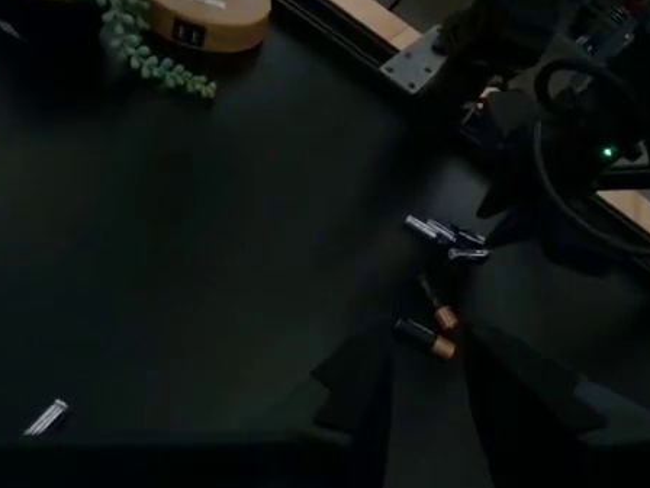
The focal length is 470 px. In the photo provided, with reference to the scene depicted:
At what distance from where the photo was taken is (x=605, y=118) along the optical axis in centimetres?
29.3

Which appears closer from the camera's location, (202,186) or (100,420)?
(100,420)

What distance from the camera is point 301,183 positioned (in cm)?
42.0

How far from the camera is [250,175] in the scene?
406 millimetres

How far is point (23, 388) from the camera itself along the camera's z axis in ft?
0.88

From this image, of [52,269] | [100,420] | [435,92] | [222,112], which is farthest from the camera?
[435,92]

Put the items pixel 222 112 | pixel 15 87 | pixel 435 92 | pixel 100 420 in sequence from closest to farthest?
1. pixel 100 420
2. pixel 15 87
3. pixel 222 112
4. pixel 435 92

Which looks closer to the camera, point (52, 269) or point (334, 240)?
point (52, 269)

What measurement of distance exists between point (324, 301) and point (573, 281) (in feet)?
0.93

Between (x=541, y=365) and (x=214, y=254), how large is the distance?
0.30 metres

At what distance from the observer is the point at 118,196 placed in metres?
0.35

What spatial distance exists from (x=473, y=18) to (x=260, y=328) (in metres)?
0.38

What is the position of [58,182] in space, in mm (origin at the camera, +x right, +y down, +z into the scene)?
(-182, -42, 347)

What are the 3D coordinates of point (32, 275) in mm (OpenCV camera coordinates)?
(-175, 19, 305)

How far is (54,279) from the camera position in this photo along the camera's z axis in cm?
30.7

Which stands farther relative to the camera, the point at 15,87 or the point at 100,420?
the point at 15,87

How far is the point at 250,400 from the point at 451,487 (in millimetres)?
147

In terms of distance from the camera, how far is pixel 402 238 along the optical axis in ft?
1.38

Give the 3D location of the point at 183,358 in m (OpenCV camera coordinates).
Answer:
(-0.087, 0.071, 0.303)

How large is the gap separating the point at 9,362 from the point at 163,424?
88 millimetres

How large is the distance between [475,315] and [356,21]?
1.322ft

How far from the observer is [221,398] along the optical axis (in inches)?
11.61

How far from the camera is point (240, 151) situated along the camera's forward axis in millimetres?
418
